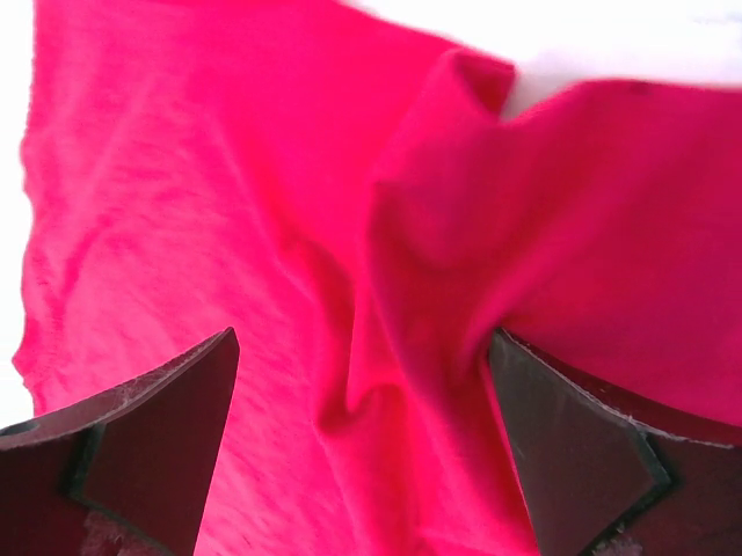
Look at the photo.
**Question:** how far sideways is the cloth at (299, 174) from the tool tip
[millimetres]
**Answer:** 25 left

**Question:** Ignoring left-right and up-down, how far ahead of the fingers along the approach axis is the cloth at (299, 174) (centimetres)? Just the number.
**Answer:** 6.7

